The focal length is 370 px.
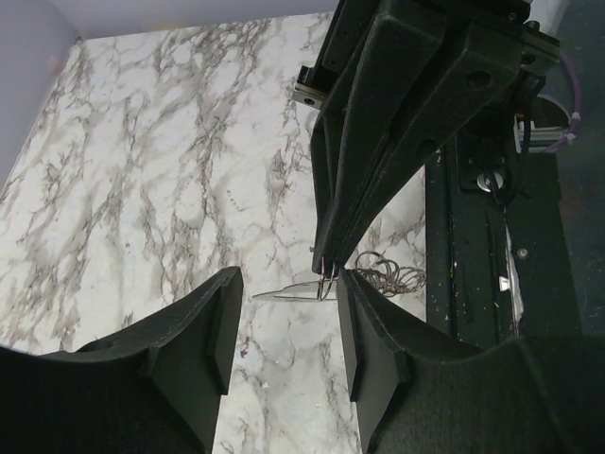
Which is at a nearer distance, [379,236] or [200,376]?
[200,376]

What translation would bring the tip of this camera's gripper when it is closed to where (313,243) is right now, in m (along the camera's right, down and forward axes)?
(0.017, -0.003, 0.332)

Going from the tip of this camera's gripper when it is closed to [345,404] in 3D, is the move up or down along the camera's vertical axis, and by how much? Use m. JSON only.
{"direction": "down", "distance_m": 0.167}

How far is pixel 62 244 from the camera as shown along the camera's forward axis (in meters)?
0.566

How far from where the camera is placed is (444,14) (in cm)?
11.7

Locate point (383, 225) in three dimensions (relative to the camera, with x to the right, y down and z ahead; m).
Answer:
(0.099, -0.008, 0.472)

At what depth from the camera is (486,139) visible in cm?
47.3

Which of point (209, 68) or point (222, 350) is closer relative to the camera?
point (222, 350)

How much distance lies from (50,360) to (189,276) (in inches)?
18.74

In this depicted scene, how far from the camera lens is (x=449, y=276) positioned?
1.433 feet

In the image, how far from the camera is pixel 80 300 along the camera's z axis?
0.518 m

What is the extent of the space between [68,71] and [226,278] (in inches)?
32.77

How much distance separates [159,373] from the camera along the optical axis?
72 mm

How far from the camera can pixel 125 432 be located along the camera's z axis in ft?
0.208

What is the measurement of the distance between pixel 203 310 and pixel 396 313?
0.052 metres

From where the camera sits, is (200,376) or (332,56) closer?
(200,376)

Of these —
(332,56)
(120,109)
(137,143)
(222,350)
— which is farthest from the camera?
(120,109)

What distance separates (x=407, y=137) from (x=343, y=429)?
0.346 meters

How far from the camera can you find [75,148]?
64.6 centimetres

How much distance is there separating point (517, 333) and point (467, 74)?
1.166 ft

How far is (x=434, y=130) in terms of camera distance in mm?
143

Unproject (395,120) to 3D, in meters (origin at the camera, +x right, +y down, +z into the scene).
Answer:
(0.036, -0.044, 0.148)

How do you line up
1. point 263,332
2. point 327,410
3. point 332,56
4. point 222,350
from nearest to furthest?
1. point 222,350
2. point 332,56
3. point 327,410
4. point 263,332

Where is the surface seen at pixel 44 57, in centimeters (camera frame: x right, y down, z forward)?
(-51.7, -34.5, 72.6)

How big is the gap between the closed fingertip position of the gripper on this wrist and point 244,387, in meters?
0.327

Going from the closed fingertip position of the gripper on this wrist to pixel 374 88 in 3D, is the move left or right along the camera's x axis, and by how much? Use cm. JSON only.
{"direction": "right", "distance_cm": 3.2}

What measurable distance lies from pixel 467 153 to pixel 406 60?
402mm
